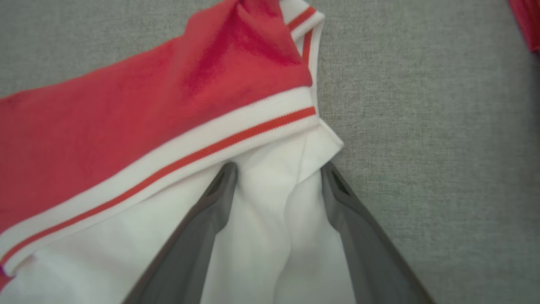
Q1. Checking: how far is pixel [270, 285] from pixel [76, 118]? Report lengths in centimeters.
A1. Best guess: 13.5 centimeters.

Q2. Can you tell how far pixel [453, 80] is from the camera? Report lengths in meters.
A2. Around 0.092 meters.

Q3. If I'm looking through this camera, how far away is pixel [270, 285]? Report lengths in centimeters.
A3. Depth: 9.3 centimeters.

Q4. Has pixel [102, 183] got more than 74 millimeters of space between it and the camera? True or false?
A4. true

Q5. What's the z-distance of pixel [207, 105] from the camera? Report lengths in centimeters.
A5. Roughly 9.8 centimeters.

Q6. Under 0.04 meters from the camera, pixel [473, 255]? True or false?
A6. false

